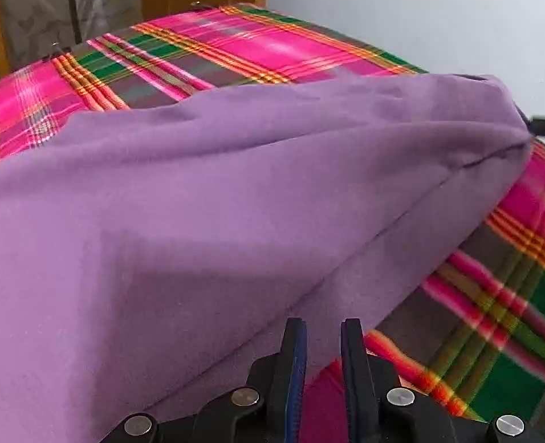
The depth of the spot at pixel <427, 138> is 21.4 centimetres.
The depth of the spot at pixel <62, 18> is 129.7 centimetres.
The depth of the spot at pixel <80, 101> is 30.0 centimetres.
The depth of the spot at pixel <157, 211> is 17.9 centimetres.
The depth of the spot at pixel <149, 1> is 148.1 centimetres.
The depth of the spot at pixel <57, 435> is 10.6 centimetres.
